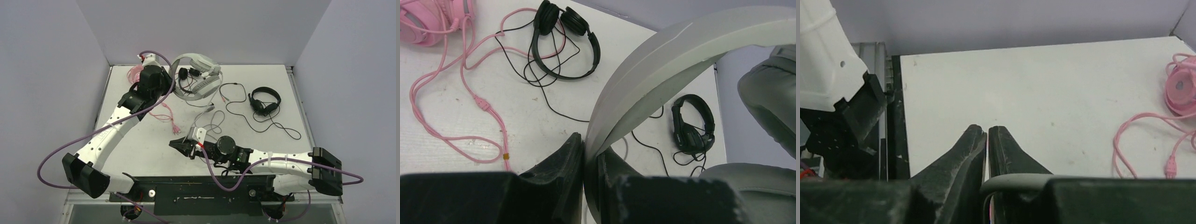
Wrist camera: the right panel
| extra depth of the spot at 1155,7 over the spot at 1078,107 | 17.5 cm. |
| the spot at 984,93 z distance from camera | 56.4 cm. |
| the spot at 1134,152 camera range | 51.0 cm. |
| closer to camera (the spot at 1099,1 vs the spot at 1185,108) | The spot at 1185,108. |
